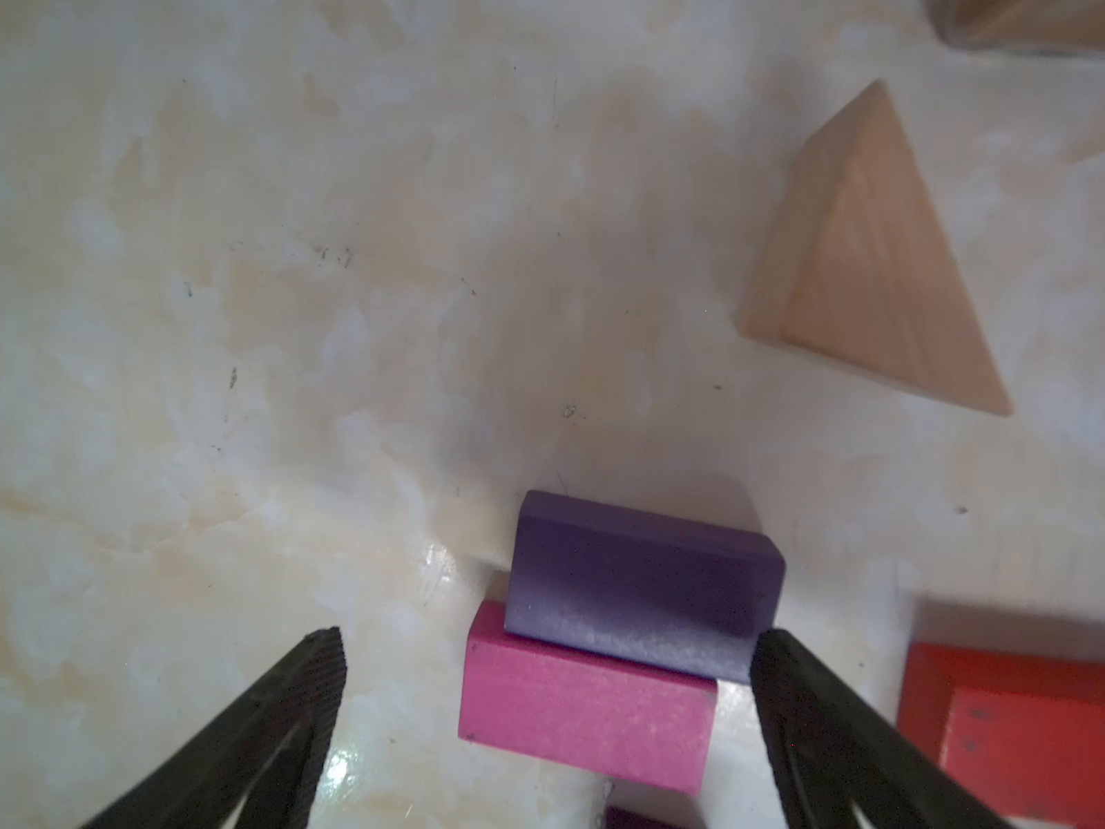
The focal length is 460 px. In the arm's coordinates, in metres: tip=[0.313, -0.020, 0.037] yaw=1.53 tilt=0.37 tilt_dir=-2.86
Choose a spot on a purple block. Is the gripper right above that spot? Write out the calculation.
Purple block: at (641, 595)
Going straight down, the gripper lands at: (547, 616)
Gap right in the picture ≈ 0.022 m
Gap up in the picture ≈ 0.007 m
Picture right, in the arm's axes = (cos(yaw), sin(yaw)) = (cos(1.53), sin(1.53)) = (0.041, 0.999)
Picture up, in the arm's axes = (-sin(yaw), cos(yaw)) = (-0.999, 0.041)
Move = gap right · picture right + gap up · picture up = 0.022 · (0.041, 0.999) + 0.007 · (-0.999, 0.041) = (-0.006, 0.022) m
New position = tip + move = (0.313, -0.020) + (-0.006, 0.022) = (0.307, 0.002) m
Distance to move = √((-0.006)² + 0.022²) = 0.023 m
Lined up (within 0.02 m)? 0.023 ≥ 0.02, so no
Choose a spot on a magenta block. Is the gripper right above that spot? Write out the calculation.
Magenta block: at (583, 711)
Going straight down, the gripper lands at: (547, 616)
Gap right in the picture ≈ 0.009 m
Gap up in the picture ≈ -0.023 m
Picture right, in the arm's axes = (cos(yaw), sin(yaw)) = (cos(1.53), sin(1.53)) = (0.041, 0.999)
Picture up, in the arm's axes = (-sin(yaw), cos(yaw)) = (-0.999, 0.041)
Move = gap right · picture right + gap up · picture up = 0.009 · (0.041, 0.999) + (-0.023) · (-0.999, 0.041) = (0.023, 0.008) m
New position = tip + move = (0.313, -0.020) + (0.023, 0.008) = (0.336, -0.012) m
Distance to move = √(0.023² + 0.008²) = 0.024 m
Lined up (within 0.02 m)? 0.024 ≥ 0.02, so no
